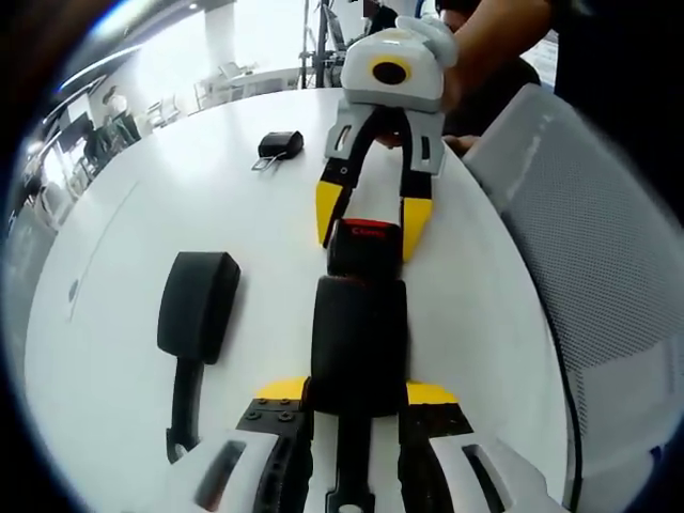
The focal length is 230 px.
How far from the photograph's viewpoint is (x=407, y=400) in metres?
0.084

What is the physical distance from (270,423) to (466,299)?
15.5cm

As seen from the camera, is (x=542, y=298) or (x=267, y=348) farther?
(x=542, y=298)

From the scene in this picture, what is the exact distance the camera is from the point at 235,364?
127 mm

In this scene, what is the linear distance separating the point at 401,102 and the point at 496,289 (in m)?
0.172

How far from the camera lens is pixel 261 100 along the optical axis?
0.435 meters

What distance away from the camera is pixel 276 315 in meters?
0.148

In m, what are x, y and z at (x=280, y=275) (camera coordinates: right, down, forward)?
(-0.055, 0.002, 0.164)

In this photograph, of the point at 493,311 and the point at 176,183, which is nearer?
the point at 493,311

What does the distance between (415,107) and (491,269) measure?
15.3 centimetres

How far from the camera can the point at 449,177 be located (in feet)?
0.809

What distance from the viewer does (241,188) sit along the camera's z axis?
21.9 cm

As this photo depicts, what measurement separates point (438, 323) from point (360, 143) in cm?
15.3

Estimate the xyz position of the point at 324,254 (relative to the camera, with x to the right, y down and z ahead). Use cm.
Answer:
(-2.3, -1.4, 17.5)

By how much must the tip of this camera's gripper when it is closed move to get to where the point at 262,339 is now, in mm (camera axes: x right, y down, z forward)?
(-64, -14, 22)

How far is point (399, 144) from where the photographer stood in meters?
0.206

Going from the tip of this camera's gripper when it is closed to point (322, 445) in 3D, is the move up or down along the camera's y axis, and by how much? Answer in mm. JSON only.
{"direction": "down", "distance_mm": 43}

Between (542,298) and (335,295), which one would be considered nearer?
(335,295)

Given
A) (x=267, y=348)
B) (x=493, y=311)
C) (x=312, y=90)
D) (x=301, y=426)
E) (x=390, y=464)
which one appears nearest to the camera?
(x=301, y=426)

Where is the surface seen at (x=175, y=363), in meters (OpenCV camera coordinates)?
(-0.132, 0.067, 0.120)

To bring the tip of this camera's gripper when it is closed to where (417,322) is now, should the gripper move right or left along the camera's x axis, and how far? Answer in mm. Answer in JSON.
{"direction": "right", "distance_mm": 41}

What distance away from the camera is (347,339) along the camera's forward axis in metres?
0.107

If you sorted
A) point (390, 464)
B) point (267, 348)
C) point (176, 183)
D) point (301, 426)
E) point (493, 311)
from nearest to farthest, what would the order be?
point (301, 426) → point (390, 464) → point (267, 348) → point (493, 311) → point (176, 183)

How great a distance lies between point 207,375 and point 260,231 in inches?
4.99

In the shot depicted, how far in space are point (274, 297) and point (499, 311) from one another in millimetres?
176

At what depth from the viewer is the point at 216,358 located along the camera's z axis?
0.125m

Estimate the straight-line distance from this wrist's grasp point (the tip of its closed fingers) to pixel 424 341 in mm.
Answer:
54
